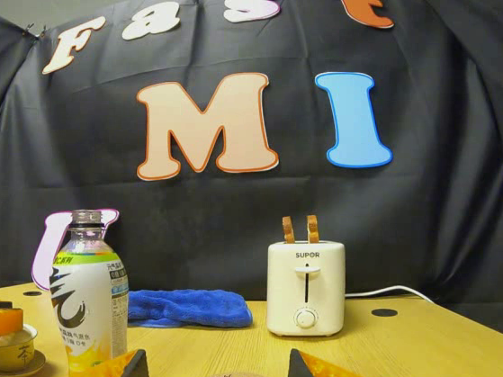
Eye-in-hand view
What is the true 3D distance from the white toaster at (304, 288) to the teacup at (6, 350)? -> Roughly 40.3 cm in a straight line.
Find the true width of the white toaster at (304, 288). -> Best guess: 12.2 cm.
Of the teacup at (6, 350) and the folded blue cloth at (187, 308), which is a longer way from the camera? -> That's the folded blue cloth.
